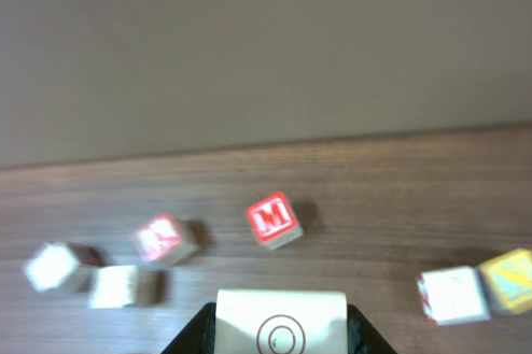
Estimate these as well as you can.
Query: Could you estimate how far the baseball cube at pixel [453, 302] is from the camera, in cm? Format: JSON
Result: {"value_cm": 21.7}
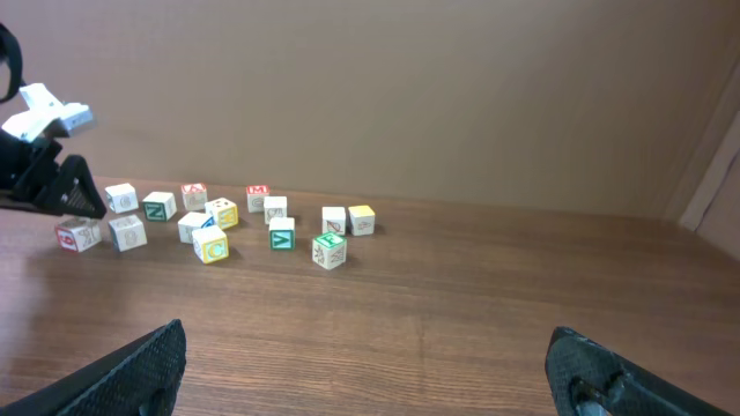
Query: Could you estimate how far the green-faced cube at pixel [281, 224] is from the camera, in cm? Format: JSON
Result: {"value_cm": 47.0}
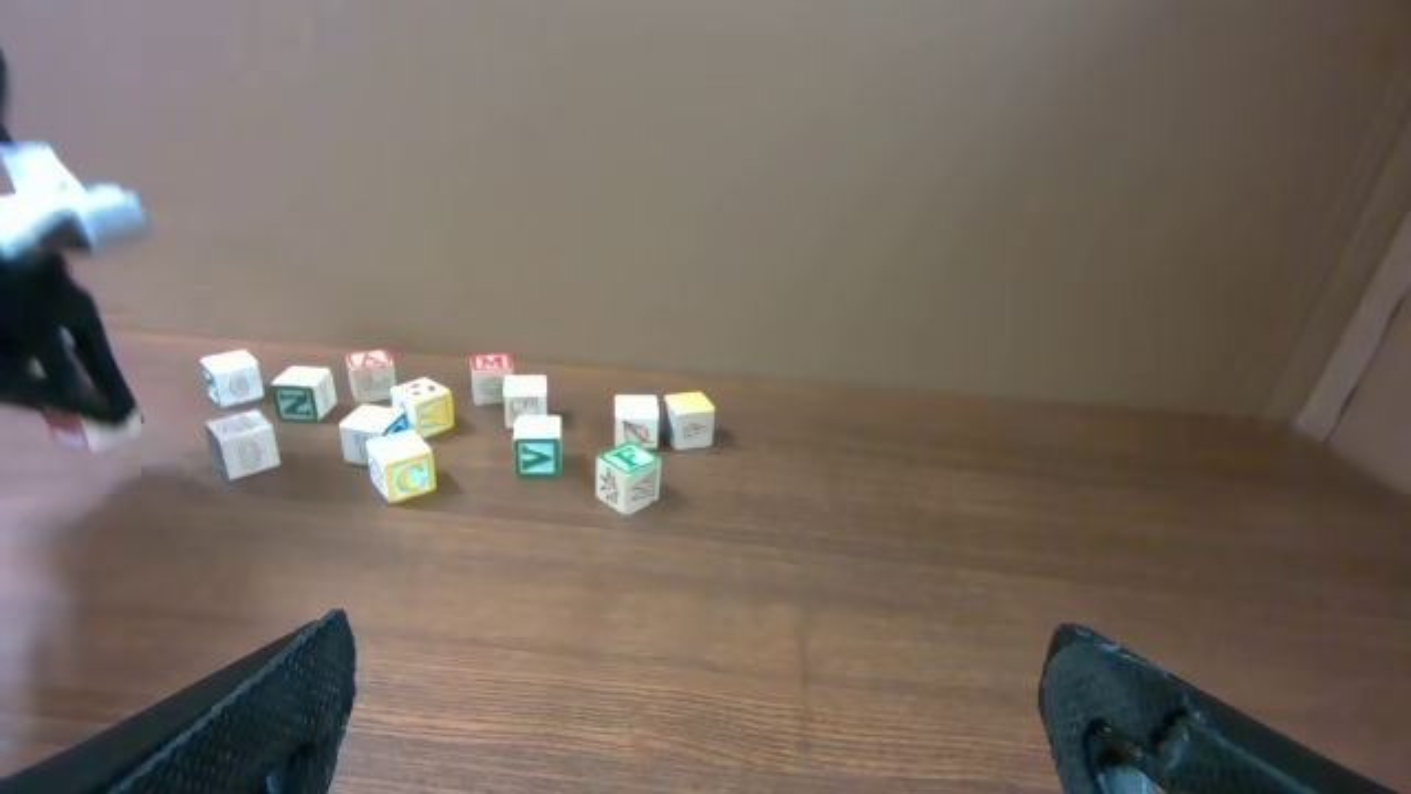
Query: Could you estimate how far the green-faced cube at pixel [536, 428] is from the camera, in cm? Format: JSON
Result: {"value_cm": 47.0}
